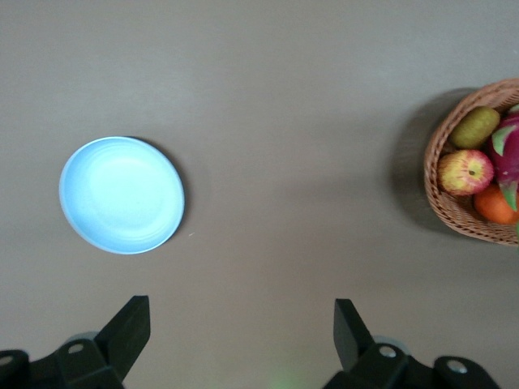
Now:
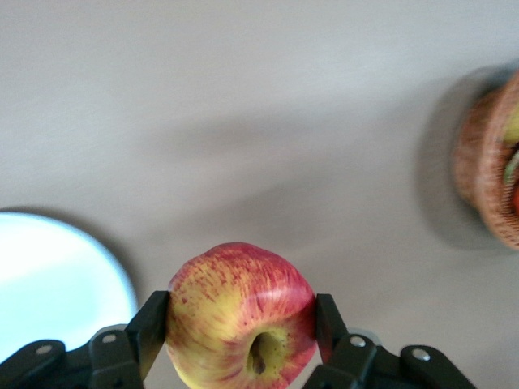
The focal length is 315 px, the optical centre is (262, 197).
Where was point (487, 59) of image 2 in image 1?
[467, 82]
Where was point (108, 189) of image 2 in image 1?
[179, 135]
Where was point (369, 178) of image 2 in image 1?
[349, 158]
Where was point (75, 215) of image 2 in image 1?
[160, 147]
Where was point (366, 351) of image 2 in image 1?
on the gripper
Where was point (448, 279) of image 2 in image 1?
[407, 249]
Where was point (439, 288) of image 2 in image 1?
[398, 254]
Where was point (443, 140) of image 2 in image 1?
[416, 140]
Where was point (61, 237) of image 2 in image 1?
[151, 157]
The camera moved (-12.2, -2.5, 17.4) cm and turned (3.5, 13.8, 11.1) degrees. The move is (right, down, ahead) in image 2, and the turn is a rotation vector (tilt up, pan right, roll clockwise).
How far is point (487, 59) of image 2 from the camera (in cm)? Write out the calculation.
In image 1: (467, 82)
Lens distortion: small
Corrected for the turn = (467, 82) rotated by (-3.5, -13.8, -11.1) degrees = (349, 88)
Shift in x = 349 − 487 = -138 px
Pixels from centre = 349 − 262 = 87 px
Depth = (focal length × move right − pixels from centre × move ahead) ÷ shift = (315 × (-12.2) − 87 × 17.4) ÷ (-138) = (-3843 − 1513.8) ÷ (-138) = -5356.8 ÷ (-138) = 38.8 cm
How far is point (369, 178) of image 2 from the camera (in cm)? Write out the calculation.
In image 1: (349, 158)
Lens distortion: small
Corrected for the turn = (349, 158) rotated by (-3.5, -13.8, -11.1) degrees = (264, 170)
Shift in x = 264 − 369 = -105 px
Pixels from centre = 264 − 262 = 2 px
Depth = (focal length × move right − pixels from centre × move ahead) ÷ shift = (315 × (-12.2) − 2 × 17.4) ÷ (-105) = (-3843 − 34.8) ÷ (-105) = -3877.8 ÷ (-105) = 36.9 cm
